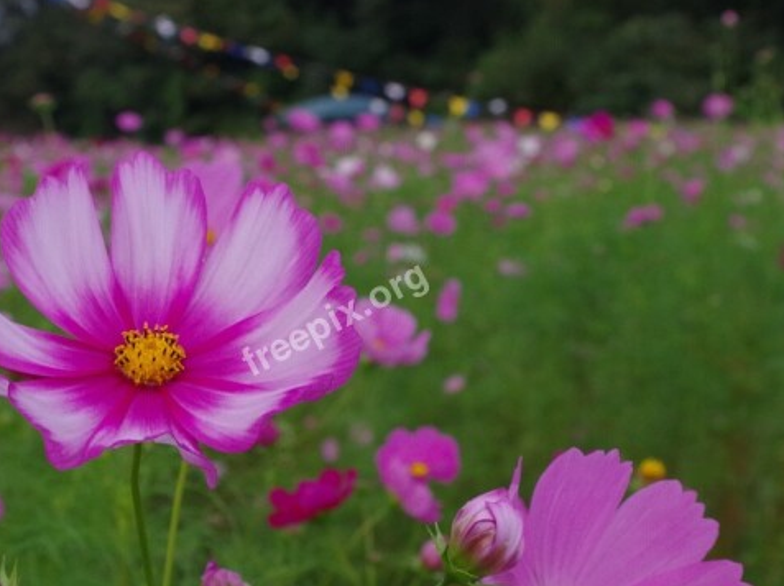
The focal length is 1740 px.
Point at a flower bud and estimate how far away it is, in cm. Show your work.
Pixel: (488, 531)
Edges: (465, 570), (521, 460)
Apparent span = √((521 - 465)² + (570 - 460)²) = 123 px
True span ≈ 2.2 cm
Distance = focal length × true span / apparent span = 1740 × 2.2 / 123 = 31.1 cm
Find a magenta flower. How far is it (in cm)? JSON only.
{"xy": [156, 314], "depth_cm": 33.5}
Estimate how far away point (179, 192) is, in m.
0.33
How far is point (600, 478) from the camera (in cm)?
32.6
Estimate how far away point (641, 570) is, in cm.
32.8
